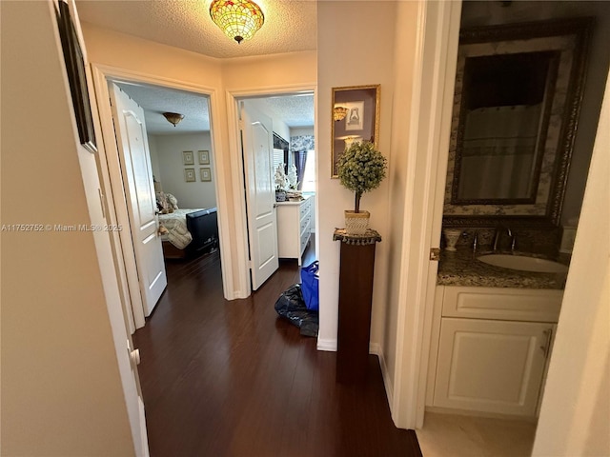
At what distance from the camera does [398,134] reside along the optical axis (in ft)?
4.42

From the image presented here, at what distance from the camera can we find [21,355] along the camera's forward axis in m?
0.54

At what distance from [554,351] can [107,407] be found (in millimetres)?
1141

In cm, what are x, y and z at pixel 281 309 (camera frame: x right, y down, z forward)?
(-21, 75, 230)

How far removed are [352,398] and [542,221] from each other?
1516 mm

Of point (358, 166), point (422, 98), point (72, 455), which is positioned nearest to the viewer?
point (72, 455)

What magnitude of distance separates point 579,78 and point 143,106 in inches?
171

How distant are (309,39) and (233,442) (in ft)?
8.68

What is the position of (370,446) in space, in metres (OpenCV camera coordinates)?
(0.32, 1.05, 1.21)

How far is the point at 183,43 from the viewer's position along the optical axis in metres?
1.96

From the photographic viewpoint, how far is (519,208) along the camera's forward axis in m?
1.48

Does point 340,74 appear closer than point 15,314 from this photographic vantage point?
No

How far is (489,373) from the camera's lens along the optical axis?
122 centimetres

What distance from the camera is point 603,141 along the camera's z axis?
364mm

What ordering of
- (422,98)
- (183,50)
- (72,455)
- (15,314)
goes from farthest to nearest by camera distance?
1. (183,50)
2. (422,98)
3. (72,455)
4. (15,314)

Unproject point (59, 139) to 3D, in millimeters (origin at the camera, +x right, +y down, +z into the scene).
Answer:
(-583, -212, 598)

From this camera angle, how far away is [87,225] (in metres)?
0.66

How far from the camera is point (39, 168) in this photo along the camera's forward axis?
570mm

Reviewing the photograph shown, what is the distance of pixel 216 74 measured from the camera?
2.25 meters

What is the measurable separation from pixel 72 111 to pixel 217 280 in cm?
275

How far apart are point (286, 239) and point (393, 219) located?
2.40 meters

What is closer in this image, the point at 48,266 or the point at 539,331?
the point at 48,266

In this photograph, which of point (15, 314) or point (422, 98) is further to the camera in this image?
point (422, 98)
